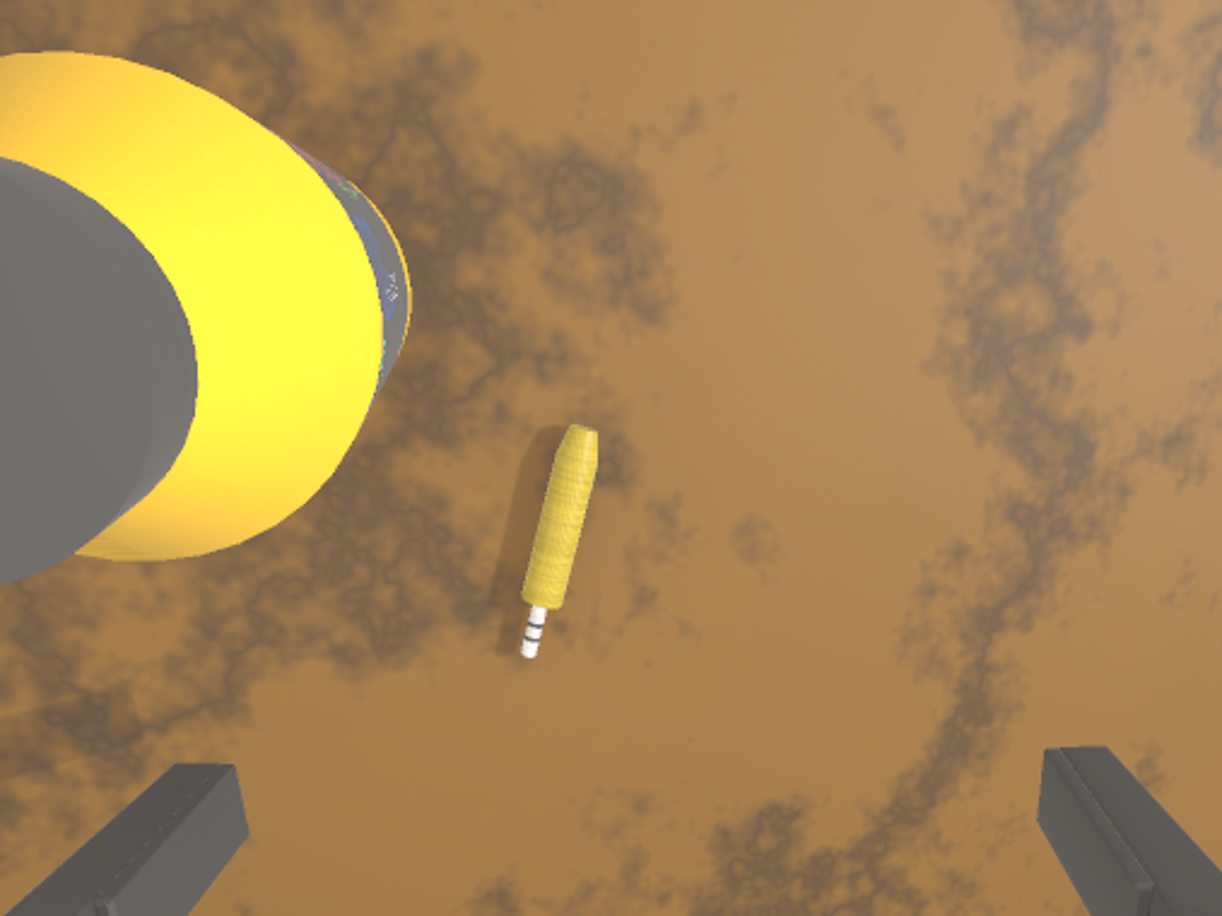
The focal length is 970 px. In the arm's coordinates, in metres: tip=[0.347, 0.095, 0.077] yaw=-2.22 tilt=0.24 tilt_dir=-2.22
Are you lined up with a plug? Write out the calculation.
Plug: at (560, 529)
Spot straight below the gripper: (559, 555)
Offset right in the image ≈ 0.001 m
Offset up in the image ≈ 0.006 m
Image right, in the arm's axes = (cos(yaw), sin(yaw)) = (cos(-2.22), sin(-2.22)) = (-0.605, -0.797)
Image up, in the arm's axes = (-sin(yaw), cos(yaw)) = (0.797, -0.605)
Move = offset right × image right + offset up × image up = 0.001 × (-0.605, -0.797) + 0.006 × (0.797, -0.605) = (0.004, -0.004) m
Goal = tip + move = (0.347, 0.095) + (0.004, -0.004) = (0.351, 0.091) m
Distance to move = √(0.004² + (-0.004)²) = 0.006 m
Lined up (within 0.02 m)? 0.006 < 0.02, so yes
